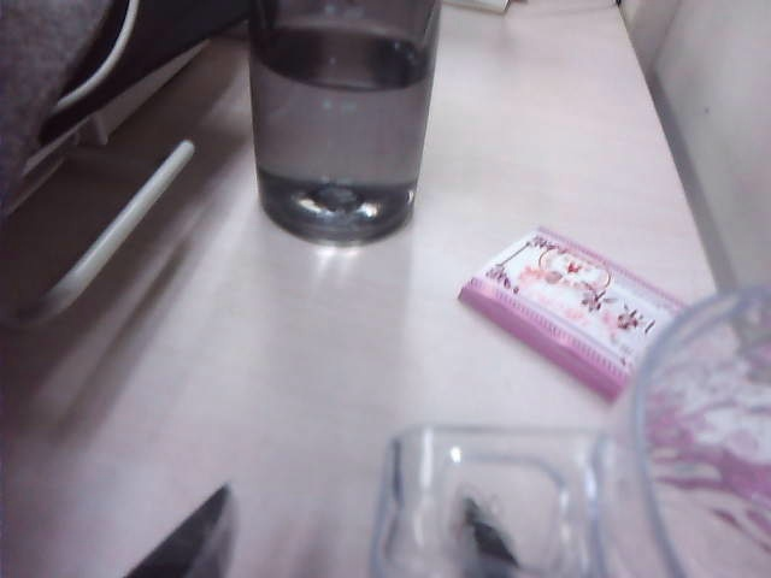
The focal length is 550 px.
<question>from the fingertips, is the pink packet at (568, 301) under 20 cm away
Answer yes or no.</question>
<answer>yes</answer>
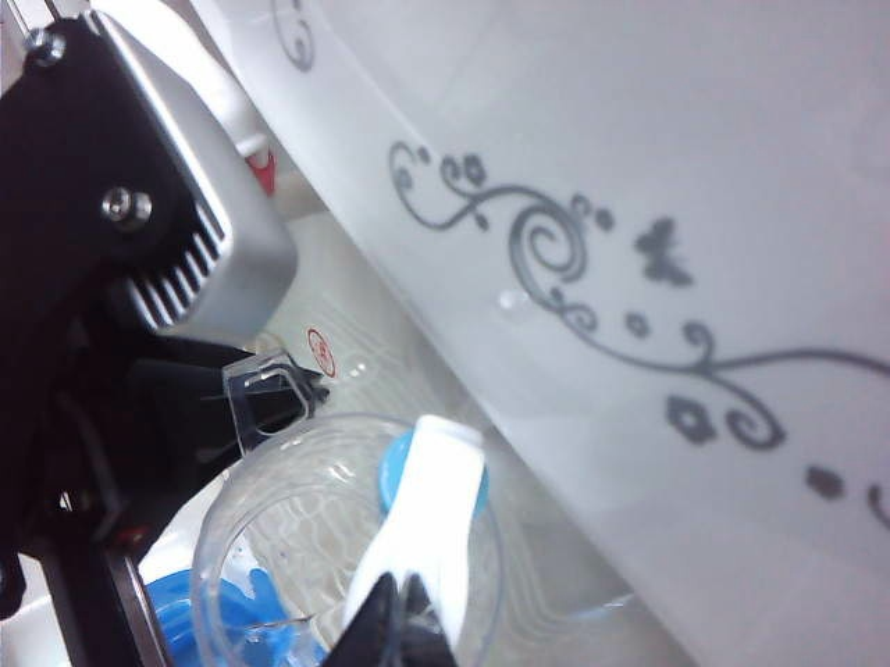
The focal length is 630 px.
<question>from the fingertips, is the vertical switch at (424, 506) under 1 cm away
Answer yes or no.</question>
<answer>no</answer>
